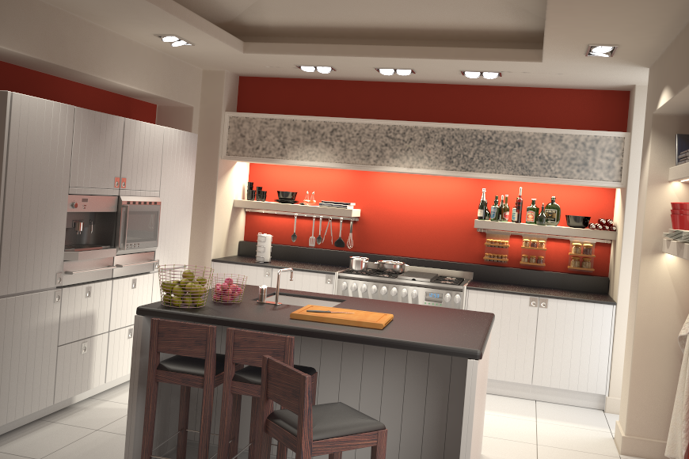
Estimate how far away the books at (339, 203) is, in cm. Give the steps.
Edges: (319, 203), (355, 203)
Real size ≈ 40.2 cm
Apparent size = 355 - 319 = 36 px
Focal length ≈ 700 px
Distance = focal length × real size / apparent size = 700 × 40.2 / 36 = 781.7 cm
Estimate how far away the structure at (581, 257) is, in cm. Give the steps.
Edges: (583, 239), (583, 271)
Real size ≈ 33.0 cm
Apparent size = 271 - 239 = 32 px
Distance = focal length × real size / apparent size = 700 × 33.0 / 32 = 721.9 cm
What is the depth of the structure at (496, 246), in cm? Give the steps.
Edges: (498, 231), (495, 262)
Real size ≈ 33.4 cm
Apparent size = √((498 - 495)² + (262 - 231)²) = 31 px
Distance = focal length × real size / apparent size = 700 × 33.4 / 31 = 754.2 cm
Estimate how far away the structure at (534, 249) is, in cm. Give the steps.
Edges: (532, 235), (532, 266)
Real size ≈ 32.8 cm
Apparent size = 266 - 235 = 31 px
Distance = focal length × real size / apparent size = 700 × 32.8 / 31 = 740.6 cm
